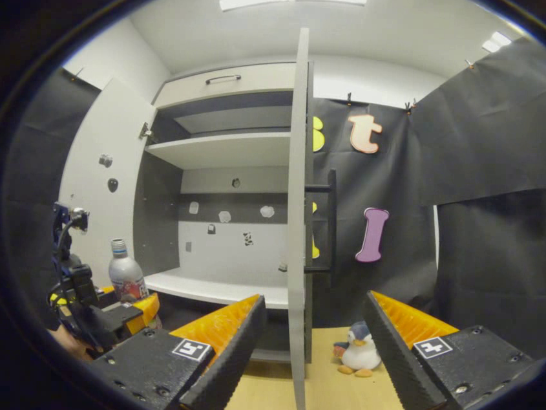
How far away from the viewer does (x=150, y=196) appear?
583mm

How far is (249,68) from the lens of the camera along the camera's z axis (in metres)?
0.51

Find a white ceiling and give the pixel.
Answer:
(413, 22)

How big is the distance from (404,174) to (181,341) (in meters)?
1.11

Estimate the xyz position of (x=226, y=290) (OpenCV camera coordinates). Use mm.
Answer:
(-146, 279, 546)

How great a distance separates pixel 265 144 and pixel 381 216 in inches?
27.08

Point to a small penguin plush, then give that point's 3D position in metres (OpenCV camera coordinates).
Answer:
(360, 356), at (0.250, 0.550, 0.441)

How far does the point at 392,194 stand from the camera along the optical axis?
88.4 centimetres

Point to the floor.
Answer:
(329, 398)

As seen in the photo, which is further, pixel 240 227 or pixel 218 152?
pixel 240 227

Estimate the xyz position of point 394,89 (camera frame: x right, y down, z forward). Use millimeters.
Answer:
(836, -1000, 1096)

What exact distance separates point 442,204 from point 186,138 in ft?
3.71

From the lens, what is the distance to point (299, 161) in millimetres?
194

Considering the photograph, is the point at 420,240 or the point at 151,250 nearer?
the point at 151,250

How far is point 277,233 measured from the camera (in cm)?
68.6

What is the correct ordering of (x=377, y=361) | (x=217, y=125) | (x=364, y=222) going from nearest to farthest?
(x=377, y=361) < (x=217, y=125) < (x=364, y=222)

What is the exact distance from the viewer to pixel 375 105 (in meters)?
0.96

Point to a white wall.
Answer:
(115, 58)

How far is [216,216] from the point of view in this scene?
72.2 centimetres

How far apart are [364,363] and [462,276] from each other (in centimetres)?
55.5

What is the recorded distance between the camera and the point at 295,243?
0.18 meters
